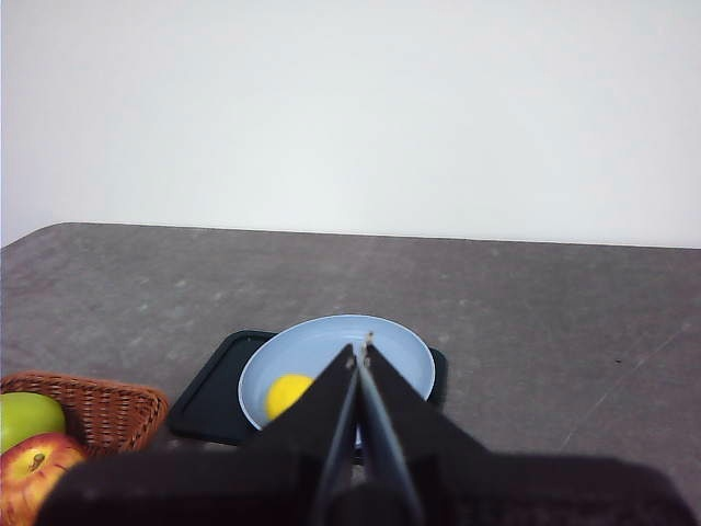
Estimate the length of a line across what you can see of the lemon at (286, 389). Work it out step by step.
Actual size: about 4.3 cm
Edges: (266, 409), (301, 375)
Size in the image = sqrt((301 - 266)^2 + (409 - 375)^2) = 49 px
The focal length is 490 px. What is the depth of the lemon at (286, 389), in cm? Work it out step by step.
Depth = focal length * actual size / size in the image = 490 * 4.3 / 49 = 43.0 cm
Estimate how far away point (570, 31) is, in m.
0.650
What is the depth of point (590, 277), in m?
0.682
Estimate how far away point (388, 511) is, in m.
0.083
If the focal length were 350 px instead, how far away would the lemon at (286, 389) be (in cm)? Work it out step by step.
Depth = focal length * actual size / size in the image = 350 * 4.3 / 49 = 30.7 cm
